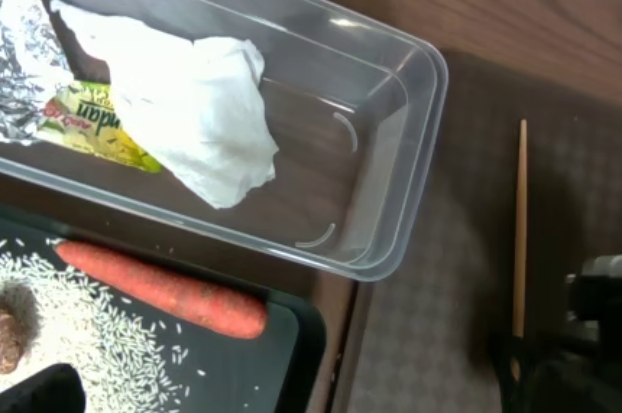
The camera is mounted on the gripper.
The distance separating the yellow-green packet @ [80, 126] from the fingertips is 25.7 cm.
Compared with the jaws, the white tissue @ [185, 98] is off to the left.
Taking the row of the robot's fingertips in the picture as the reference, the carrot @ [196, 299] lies above it.
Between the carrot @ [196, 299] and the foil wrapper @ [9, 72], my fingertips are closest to the carrot.
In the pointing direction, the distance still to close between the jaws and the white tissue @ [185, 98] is 22.3 cm.
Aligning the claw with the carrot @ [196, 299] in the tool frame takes 6.7 cm to the left and 9.5 cm down.
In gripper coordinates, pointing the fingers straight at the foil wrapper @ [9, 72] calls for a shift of 18.0 cm to the left and 2.8 cm up.
